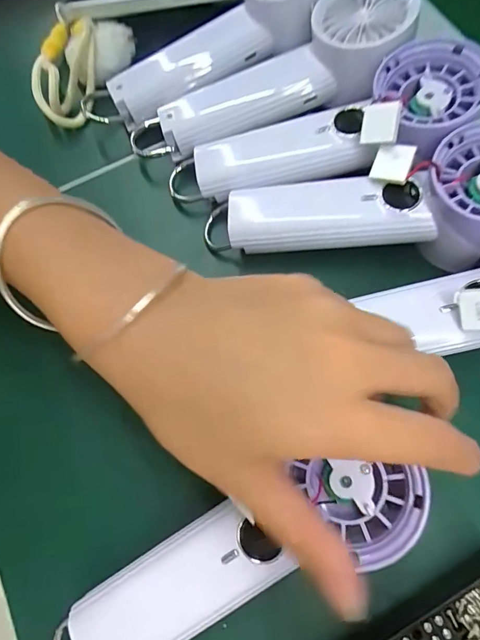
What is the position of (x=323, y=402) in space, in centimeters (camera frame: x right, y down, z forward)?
(2.8, 2.8, 13.9)

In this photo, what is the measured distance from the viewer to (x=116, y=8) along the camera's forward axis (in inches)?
11.25

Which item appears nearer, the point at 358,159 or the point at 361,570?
the point at 361,570

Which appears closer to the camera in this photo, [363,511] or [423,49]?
[363,511]

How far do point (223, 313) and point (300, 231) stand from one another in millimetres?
106

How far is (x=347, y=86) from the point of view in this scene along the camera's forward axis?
0.26 metres

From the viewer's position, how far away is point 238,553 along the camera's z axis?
18.3 cm

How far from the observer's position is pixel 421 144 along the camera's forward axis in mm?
226

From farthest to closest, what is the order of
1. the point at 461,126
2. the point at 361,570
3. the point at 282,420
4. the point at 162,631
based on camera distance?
the point at 461,126
the point at 162,631
the point at 361,570
the point at 282,420

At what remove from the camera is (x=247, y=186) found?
0.847 ft

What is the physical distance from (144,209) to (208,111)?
0.283 ft

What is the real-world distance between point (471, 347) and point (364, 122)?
0.14 metres

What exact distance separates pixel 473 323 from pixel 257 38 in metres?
0.23

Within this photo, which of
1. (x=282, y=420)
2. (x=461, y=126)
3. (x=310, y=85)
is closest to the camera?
(x=282, y=420)

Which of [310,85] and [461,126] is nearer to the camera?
[461,126]

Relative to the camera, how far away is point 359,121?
0.799ft

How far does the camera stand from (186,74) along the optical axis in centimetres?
27.5

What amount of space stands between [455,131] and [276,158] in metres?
0.10

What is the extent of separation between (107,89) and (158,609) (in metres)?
0.31

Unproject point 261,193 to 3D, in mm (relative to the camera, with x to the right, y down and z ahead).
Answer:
(14, -77, 255)

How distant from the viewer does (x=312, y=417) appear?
0.14 meters

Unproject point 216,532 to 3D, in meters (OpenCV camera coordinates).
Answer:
(-0.011, 0.097, 0.189)

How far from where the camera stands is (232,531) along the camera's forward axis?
18.6cm
